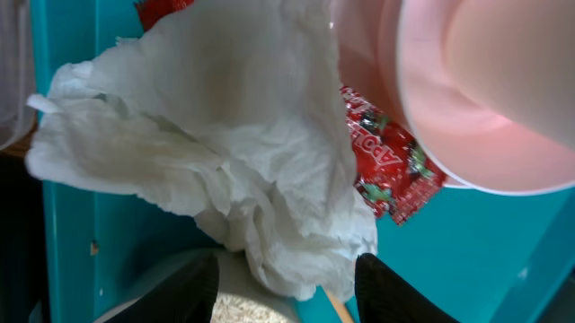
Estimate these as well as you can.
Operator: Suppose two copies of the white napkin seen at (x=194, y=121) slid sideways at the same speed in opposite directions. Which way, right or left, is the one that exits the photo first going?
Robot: left
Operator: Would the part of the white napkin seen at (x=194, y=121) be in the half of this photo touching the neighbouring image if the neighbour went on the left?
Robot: yes
